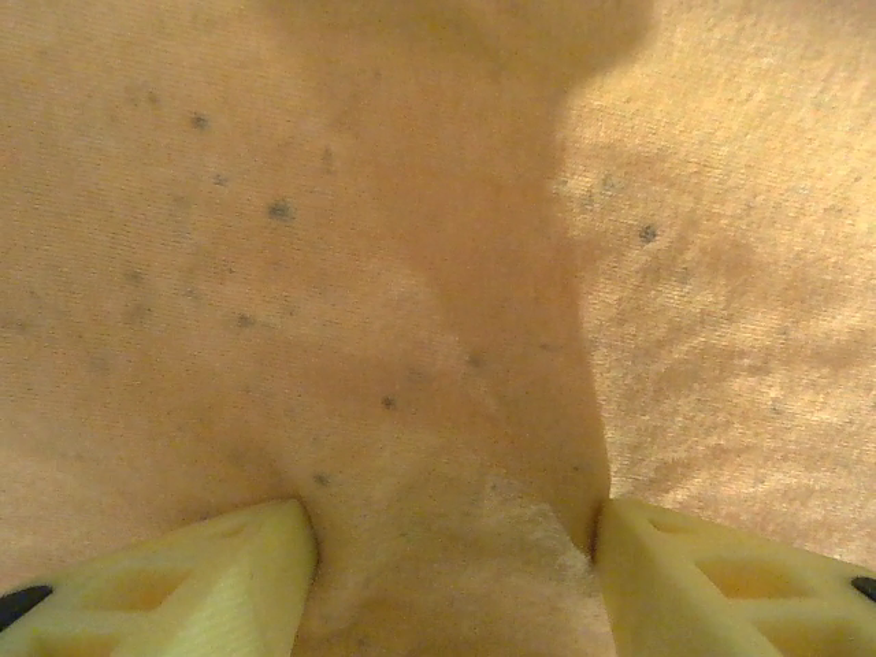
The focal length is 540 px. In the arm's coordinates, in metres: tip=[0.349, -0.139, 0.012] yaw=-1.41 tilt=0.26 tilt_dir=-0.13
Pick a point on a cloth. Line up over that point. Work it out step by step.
Cloth: at (342, 256)
Spot straight below the gripper: (447, 528)
Gap right in the image ≈ -0.015 m
Gap up in the image ≈ 0.048 m
Image right, in the arm's axes = (cos(yaw), sin(yaw)) = (cos(-1.41), sin(-1.41)) = (0.160, -0.987)
Image up, in the arm's axes = (-sin(yaw), cos(yaw)) = (0.987, 0.160)
Move = gap right × image right + gap up × image up = -0.015 × (0.160, -0.987) + 0.048 × (0.987, 0.160) = (0.045, 0.022) m
New position = tip + move = (0.349, -0.139) + (0.045, 0.022) = (0.394, -0.117) m
Distance to move = √(0.045² + 0.022²) = 0.050 m
Lined up to begin with (within 0.02 m)? 0.050 ≥ 0.02, so no
